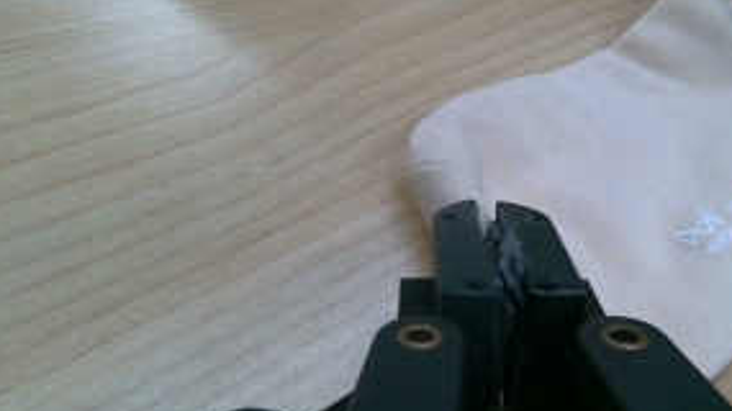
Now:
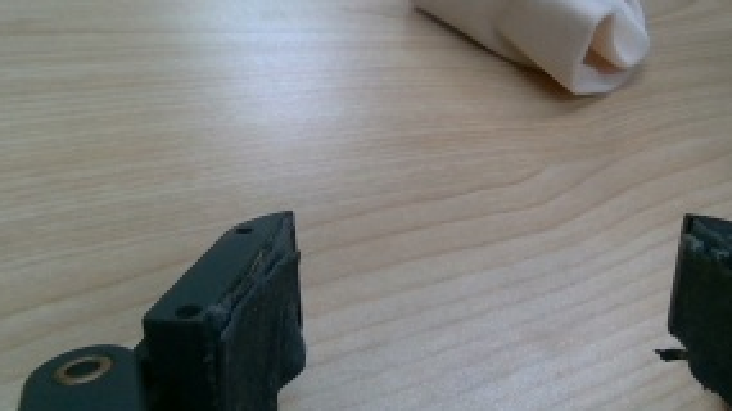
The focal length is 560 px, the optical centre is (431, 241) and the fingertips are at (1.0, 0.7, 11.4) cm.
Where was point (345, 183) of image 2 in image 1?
out of view
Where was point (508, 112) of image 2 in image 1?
out of view
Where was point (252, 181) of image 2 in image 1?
out of view
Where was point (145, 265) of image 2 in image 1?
out of view
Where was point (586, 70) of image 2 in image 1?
out of view
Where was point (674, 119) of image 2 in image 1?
out of view
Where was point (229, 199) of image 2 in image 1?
out of view
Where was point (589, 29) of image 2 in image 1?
out of view
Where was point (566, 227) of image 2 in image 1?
[253, 123]
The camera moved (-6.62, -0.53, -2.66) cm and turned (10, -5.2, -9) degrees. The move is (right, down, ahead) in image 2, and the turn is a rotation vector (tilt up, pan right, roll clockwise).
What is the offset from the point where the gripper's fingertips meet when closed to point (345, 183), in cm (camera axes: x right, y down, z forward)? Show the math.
Same point in image 1: out of view, so can't triangulate
Depth: about 15.6 cm
Right of the camera = (x - centre x) * depth / focal length = (345 - 431) * 15.6 / 560 = -2.4 cm
Down from the camera = (y - centre y) * depth / focal length = (183 - 241) * 15.6 / 560 = -1.6 cm
From the fingertips = (right, down, depth) - fingertips = (-2.4, -1.6, 15.6) - (1.0, 0.7, 11.4) = (-3.4, -2.3, 4.2) cm
Between the fingers? no
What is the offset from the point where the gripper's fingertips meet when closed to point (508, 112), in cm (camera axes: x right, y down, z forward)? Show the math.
Same point in image 1: out of view, so can't triangulate
Depth: about 19.2 cm
Right of the camera = (x - centre x) * depth / focal length = (508 - 431) * 19.2 / 560 = 2.6 cm
Down from the camera = (y - centre y) * depth / focal length = (112 - 241) * 19.2 / 560 = -4.4 cm
From the fingertips = (right, down, depth) - fingertips = (2.6, -4.4, 19.2) - (1.0, 0.7, 11.4) = (1.6, -5.1, 7.8) cm
Between the fingers? no
